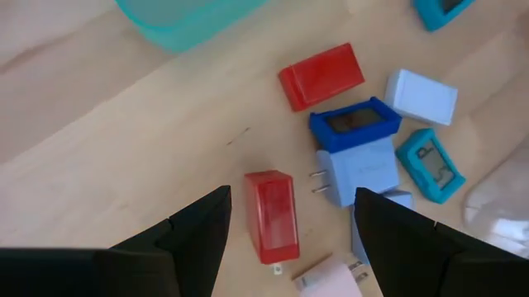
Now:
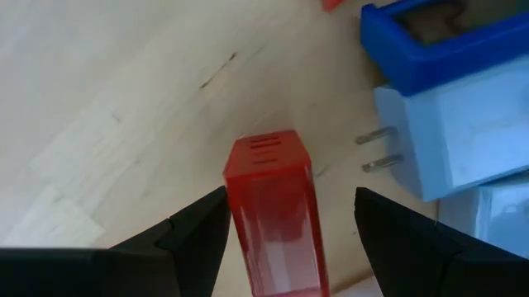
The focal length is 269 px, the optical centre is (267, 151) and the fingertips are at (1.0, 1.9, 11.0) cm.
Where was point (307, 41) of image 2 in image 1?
[283, 126]
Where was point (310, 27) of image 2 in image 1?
[284, 120]
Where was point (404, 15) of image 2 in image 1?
[328, 118]
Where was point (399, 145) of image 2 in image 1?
[329, 179]
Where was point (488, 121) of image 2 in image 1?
[367, 166]
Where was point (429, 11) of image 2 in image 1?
[339, 119]
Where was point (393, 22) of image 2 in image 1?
[323, 121]
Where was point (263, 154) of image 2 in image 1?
[266, 176]
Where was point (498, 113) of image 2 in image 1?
[370, 163]
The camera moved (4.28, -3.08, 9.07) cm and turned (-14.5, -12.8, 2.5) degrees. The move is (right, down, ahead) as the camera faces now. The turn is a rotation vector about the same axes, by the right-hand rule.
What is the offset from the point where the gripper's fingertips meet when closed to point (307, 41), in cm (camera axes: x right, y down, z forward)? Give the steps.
Match in image 1: (283, 126)
Lens distortion: small
Corrected for the turn = (283, 126) rotated by (14.5, 12.8, -2.5) degrees = (346, 49)
Shift in x = 346 - 307 = 39 px
Pixels from centre = 346 - 267 = 79 px
Depth = (focal length * move right - pixels from centre * move ahead) / shift = (269 * 4.28 - 79 * 9.07) / 39 = (1151.32 - 716.53) / 39 = 434.79 / 39 = 11.1 cm
Right of the camera = (x - centre x) * depth / focal length = (307 - 267) * 11.1 / 269 = 1.7 cm
Down from the camera = (y - centre y) * depth / focal length = (41 - 151) * 11.1 / 269 = -4.5 cm
From the fingertips = (right, down, depth) - fingertips = (1.7, -4.5, 11.1) - (1.0, 1.9, 11.0) = (0.7, -6.4, 0.1) cm
Between the fingers? no
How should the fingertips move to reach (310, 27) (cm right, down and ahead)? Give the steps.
Match in image 1: (284, 120)
Lens distortion: small
Corrected for the turn = (284, 120) rotated by (14.5, 12.8, -2.5) degrees = (347, 42)
Shift in x = 347 - 310 = 37 px
Pixels from centre = 347 - 267 = 80 px
Depth = (focal length * move right - pixels from centre * move ahead) / shift = (269 * 4.28 - 80 * 9.07) / 37 = (1151.32 - 725.6) / 37 = 425.72 / 37 = 11.5 cm
Right of the camera = (x - centre x) * depth / focal length = (310 - 267) * 11.5 / 269 = 1.8 cm
Down from the camera = (y - centre y) * depth / focal length = (27 - 151) * 11.5 / 269 = -5.3 cm
From the fingertips = (right, down, depth) - fingertips = (1.8, -5.3, 11.5) - (1.0, 1.9, 11.0) = (0.8, -7.2, 0.5) cm
Between the fingers? no
